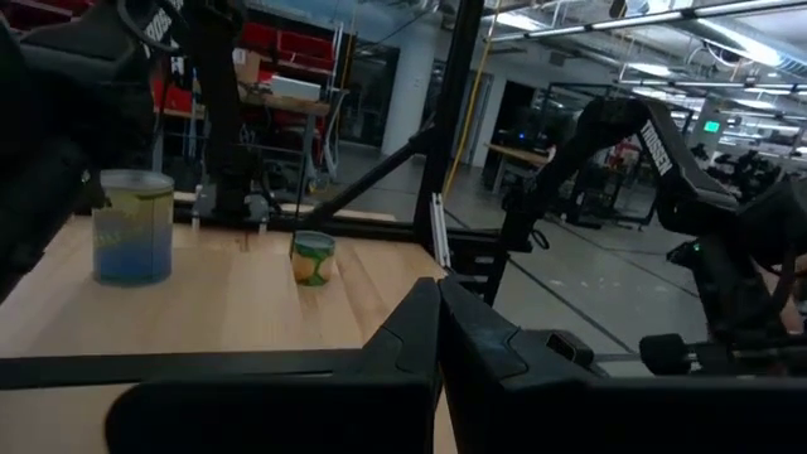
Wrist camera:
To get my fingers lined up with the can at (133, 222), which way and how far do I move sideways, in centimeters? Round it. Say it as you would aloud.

Left twenty-nine centimetres

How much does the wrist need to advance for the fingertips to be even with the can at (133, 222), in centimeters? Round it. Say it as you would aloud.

Twenty-nine centimetres

